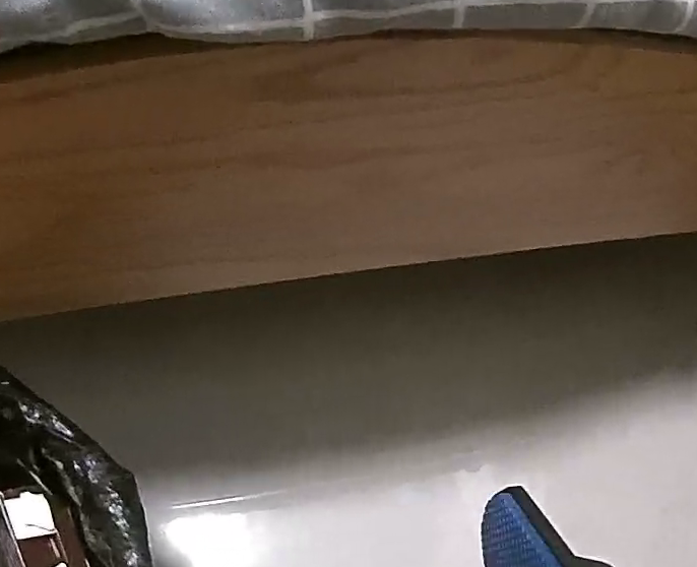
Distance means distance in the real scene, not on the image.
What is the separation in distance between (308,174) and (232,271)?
8.1 cm

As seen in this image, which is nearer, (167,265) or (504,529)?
(504,529)

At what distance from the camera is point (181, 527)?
19.86 inches

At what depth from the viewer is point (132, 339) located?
0.581m

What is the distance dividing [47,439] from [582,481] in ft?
1.704

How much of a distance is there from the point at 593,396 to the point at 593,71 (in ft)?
1.535

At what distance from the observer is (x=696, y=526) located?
23.26 inches

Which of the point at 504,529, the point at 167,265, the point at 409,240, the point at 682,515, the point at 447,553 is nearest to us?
the point at 504,529

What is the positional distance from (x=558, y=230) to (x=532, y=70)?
152 millimetres

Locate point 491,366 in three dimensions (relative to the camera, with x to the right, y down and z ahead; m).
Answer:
(0.149, 0.083, 0.635)

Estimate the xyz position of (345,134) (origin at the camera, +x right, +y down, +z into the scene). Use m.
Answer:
(0.000, -0.062, 0.257)

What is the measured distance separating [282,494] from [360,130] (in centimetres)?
38.0

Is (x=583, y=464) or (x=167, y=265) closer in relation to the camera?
(x=167, y=265)

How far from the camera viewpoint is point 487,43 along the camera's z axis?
227 mm

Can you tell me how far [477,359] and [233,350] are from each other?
248 millimetres

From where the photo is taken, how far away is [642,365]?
26.39 inches

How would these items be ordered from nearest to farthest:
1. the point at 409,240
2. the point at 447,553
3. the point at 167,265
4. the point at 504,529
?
the point at 504,529
the point at 167,265
the point at 409,240
the point at 447,553

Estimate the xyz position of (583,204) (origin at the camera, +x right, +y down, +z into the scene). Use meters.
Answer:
(0.144, -0.048, 0.360)

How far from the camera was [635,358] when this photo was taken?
674mm

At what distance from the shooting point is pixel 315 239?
32.1cm

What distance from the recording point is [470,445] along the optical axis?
0.590m

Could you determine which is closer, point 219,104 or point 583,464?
point 219,104

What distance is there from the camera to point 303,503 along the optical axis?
1.757 ft
